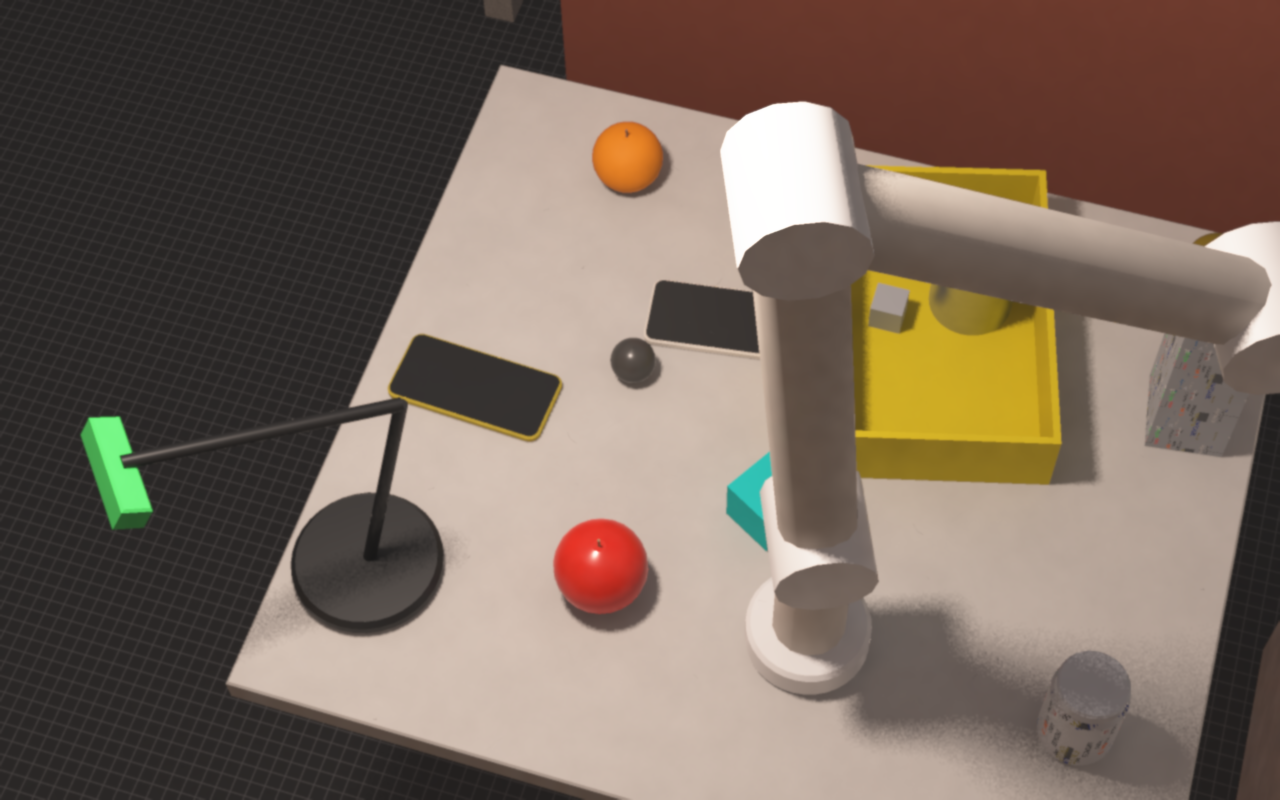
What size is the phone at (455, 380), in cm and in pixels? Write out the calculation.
True size ~ 15.1 cm
Edges: (400, 363), (550, 411)
Size in pixels = sqrt((550 - 400)**2 + (411 - 363)**2) = 157 px
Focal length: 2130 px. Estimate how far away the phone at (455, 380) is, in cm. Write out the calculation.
Depth = focal length * true size / size in pixels = 2130 * 15.1 / 157 = 204.9 cm
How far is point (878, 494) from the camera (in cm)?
193.4
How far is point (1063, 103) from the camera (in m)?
2.300
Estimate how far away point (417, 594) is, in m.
1.871
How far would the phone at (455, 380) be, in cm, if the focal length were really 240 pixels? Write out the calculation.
Depth = focal length * true size / size in pixels = 240 * 15.1 / 157 = 23.1 cm
